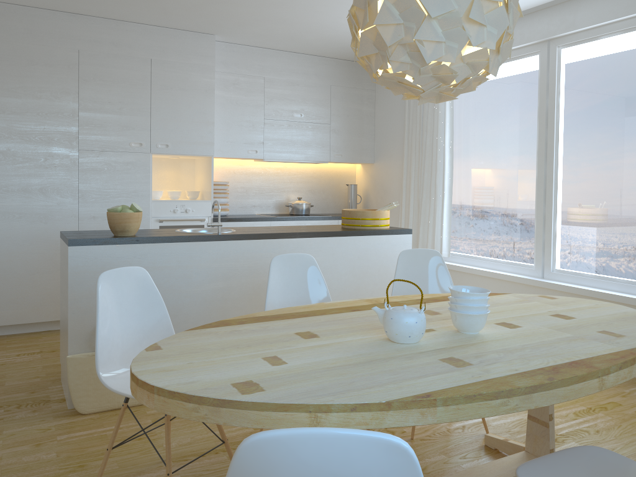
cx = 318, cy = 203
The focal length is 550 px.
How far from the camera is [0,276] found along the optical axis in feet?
14.6

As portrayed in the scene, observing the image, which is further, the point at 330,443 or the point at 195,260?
the point at 195,260

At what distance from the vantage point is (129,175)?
4.91 m

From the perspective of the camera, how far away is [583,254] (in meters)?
4.17

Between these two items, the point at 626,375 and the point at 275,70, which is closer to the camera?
the point at 626,375

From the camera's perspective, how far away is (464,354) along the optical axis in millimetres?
1755

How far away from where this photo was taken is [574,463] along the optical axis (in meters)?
1.59

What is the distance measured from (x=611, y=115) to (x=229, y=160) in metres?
3.68

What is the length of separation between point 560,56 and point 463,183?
145cm

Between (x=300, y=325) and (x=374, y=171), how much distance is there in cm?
446

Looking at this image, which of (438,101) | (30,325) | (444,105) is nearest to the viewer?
(438,101)

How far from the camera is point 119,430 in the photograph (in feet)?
9.22

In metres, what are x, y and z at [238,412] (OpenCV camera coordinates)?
(-0.20, 0.51, 1.35)

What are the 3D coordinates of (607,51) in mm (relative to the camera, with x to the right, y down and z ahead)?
(2107, -1107, 4006)

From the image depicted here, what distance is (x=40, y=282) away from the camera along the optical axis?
4.59 m

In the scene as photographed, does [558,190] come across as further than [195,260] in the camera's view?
Yes

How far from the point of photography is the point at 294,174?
20.9 feet

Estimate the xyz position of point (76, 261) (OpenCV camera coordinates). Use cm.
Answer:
(-134, 32, 306)

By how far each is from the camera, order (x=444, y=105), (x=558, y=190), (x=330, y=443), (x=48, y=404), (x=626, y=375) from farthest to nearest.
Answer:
(x=444, y=105)
(x=558, y=190)
(x=48, y=404)
(x=626, y=375)
(x=330, y=443)

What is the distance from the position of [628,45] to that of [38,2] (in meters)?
4.47

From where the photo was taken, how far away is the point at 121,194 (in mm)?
4881

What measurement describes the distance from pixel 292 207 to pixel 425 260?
3.02 meters

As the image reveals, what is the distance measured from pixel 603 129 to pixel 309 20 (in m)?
2.51
